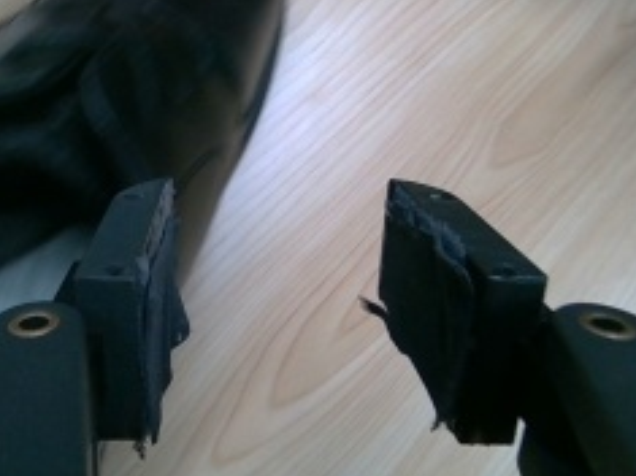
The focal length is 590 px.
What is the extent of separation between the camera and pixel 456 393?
0.278 ft

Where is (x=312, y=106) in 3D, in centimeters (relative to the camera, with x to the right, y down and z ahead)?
(-0.3, -5.8, 26.0)

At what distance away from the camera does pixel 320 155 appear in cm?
25.3

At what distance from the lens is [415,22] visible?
0.294m

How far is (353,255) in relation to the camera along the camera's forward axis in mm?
244

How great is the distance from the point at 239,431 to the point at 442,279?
142mm

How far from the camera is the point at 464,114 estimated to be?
11.21 inches

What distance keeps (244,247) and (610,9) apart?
0.249 m

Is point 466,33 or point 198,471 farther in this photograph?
point 466,33

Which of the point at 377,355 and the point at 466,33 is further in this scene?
the point at 466,33

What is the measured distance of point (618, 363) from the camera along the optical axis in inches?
2.78

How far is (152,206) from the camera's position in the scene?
0.093 meters

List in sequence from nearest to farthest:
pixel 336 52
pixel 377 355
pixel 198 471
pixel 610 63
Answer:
pixel 198 471 < pixel 377 355 < pixel 336 52 < pixel 610 63

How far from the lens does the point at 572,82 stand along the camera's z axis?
0.313 m

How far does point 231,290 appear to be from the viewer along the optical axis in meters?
0.222

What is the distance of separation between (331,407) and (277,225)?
0.236ft

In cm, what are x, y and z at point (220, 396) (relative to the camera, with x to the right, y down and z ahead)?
(-3.5, 5.7, 20.9)

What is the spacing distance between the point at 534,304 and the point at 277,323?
153 mm

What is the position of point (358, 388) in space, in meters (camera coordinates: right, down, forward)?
(0.014, 0.056, 0.227)

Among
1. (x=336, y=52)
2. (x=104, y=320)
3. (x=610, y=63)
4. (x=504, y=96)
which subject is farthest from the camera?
(x=610, y=63)

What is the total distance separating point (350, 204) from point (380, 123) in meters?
0.043
